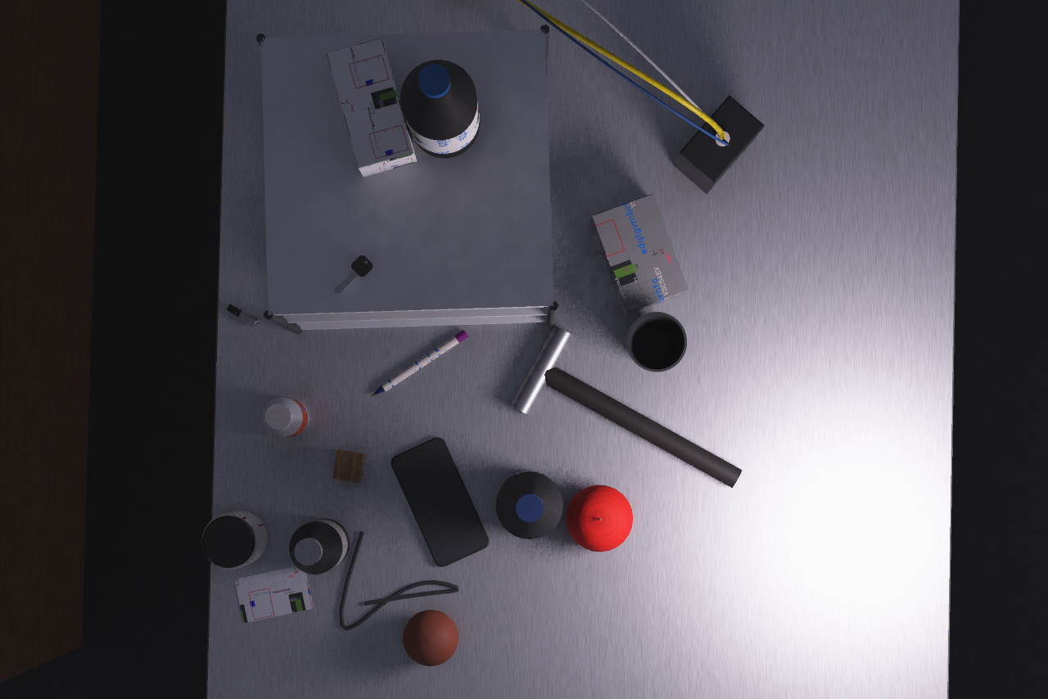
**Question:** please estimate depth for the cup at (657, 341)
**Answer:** 9.5 feet

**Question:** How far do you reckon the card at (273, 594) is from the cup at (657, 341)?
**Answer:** 1.8 feet

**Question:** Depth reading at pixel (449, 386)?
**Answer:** 9.5 feet

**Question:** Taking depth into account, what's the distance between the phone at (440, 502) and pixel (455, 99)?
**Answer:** 2.3 feet

